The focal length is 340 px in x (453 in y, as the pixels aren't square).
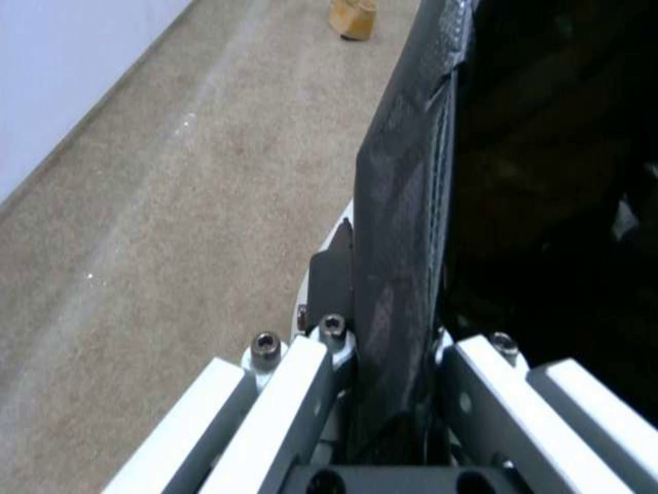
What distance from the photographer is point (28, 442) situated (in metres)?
0.343

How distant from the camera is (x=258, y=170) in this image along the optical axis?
2.009ft

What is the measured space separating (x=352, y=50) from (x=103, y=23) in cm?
59.1

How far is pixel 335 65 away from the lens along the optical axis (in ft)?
2.856

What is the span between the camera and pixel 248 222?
0.541 m

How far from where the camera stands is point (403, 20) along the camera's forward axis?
109.9 cm

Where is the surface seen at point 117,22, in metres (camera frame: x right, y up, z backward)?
(-0.426, 0.337, -0.665)

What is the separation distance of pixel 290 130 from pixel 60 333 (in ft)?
1.510

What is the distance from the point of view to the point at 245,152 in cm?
63.5

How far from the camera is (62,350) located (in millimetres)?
396

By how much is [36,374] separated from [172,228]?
0.211 metres

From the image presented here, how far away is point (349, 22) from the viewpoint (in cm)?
93.1

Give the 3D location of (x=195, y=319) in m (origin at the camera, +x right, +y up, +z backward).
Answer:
(-0.177, -0.074, -0.439)

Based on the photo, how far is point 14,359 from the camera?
38.5 centimetres

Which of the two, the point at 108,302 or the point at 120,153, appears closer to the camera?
the point at 108,302

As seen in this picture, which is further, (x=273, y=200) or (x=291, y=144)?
(x=291, y=144)

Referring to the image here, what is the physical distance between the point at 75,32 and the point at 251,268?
44.7 centimetres

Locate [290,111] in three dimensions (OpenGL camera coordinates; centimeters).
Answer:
(-8.2, 22.0, -73.1)

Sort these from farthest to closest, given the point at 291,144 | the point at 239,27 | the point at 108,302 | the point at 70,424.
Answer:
1. the point at 239,27
2. the point at 291,144
3. the point at 108,302
4. the point at 70,424

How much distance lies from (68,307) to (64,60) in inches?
13.20

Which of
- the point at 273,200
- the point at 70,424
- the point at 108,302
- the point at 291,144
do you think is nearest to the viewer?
the point at 70,424

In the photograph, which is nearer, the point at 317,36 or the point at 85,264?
the point at 85,264

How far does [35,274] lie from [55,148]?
0.661 ft
